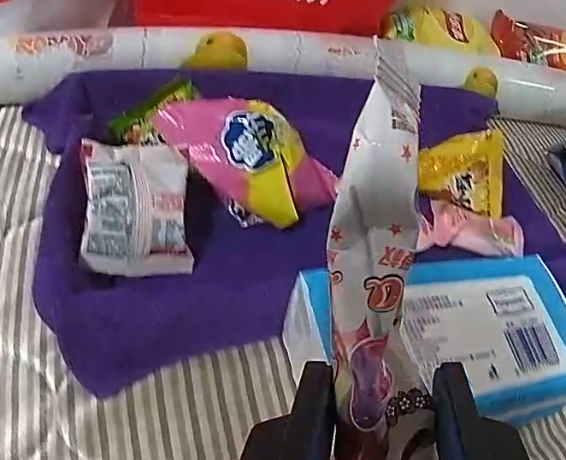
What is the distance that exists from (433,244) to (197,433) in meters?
0.20

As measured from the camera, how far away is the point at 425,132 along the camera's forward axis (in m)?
0.44

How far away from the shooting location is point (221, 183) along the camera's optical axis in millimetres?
310

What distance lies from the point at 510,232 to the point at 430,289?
0.409 ft

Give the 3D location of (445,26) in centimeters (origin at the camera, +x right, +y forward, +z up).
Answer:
(16.9, 51.8, 22.2)

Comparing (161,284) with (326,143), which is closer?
(161,284)

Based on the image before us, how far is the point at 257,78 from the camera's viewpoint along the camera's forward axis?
0.40 metres

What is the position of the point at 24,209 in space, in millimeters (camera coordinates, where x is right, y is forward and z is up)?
(-173, 318, 14)

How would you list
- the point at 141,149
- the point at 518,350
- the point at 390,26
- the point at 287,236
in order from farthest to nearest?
the point at 390,26 → the point at 287,236 → the point at 141,149 → the point at 518,350

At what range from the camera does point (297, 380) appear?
26.9 centimetres

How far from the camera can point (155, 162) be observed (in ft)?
0.96

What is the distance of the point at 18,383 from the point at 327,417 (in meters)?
0.21

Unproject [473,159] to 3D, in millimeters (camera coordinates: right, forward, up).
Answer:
(137, 363, 52)

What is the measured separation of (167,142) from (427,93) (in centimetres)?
25.1

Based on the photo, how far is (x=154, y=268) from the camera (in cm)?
29.0

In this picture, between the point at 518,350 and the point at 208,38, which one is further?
the point at 208,38

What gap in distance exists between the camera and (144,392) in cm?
25.5

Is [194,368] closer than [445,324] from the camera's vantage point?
No

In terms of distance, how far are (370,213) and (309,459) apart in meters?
0.05

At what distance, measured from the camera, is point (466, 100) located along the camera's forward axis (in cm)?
44.0

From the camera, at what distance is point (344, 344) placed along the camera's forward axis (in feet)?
0.33

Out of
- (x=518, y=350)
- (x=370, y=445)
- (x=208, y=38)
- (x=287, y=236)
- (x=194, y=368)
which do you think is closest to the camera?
(x=370, y=445)

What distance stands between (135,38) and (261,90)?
10.8cm
